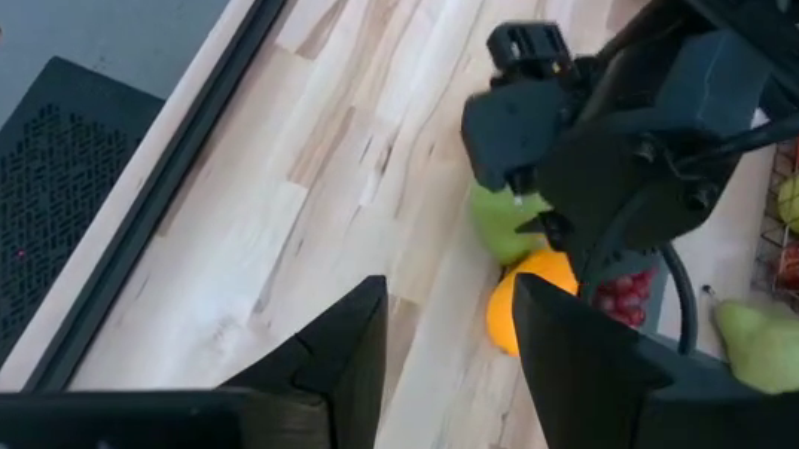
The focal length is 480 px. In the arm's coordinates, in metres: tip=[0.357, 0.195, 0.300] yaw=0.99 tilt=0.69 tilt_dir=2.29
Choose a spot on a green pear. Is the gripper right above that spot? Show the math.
Green pear: at (780, 351)
Where the gripper would land: (341, 349)
Error right in the picture: about 0.371 m
Error up in the picture: about -0.003 m
Picture right, in the arm's axes = (cos(yaw), sin(yaw)) = (cos(0.99), sin(0.99)) = (0.549, 0.836)
Picture up, in the arm's axes = (-sin(yaw), cos(yaw)) = (-0.836, 0.549)
Move = error right * picture right + error up * picture up = 0.371 * (0.549, 0.836) + (-0.003) * (-0.836, 0.549) = (0.206, 0.309) m
Target = tip + move = (0.357, 0.195) + (0.206, 0.309) = (0.563, 0.504) m
Length of the move = sqrt(0.206^2 + 0.309^2) = 0.371 m
Lined up (within 0.02 m)? 0.371 >= 0.02, so no
